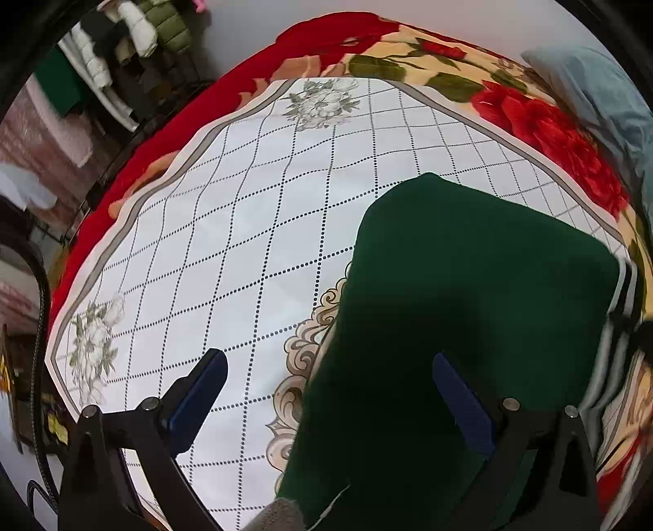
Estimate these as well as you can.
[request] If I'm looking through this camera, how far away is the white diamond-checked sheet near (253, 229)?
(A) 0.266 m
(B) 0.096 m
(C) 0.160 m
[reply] A
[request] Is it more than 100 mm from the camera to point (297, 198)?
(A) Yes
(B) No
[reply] A
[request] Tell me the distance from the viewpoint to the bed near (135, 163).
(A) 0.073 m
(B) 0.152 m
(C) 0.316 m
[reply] C
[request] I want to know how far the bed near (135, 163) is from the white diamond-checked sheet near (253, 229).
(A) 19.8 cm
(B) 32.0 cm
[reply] B
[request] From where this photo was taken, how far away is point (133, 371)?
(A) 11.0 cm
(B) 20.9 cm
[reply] B
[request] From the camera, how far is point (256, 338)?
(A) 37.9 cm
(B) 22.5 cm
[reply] B
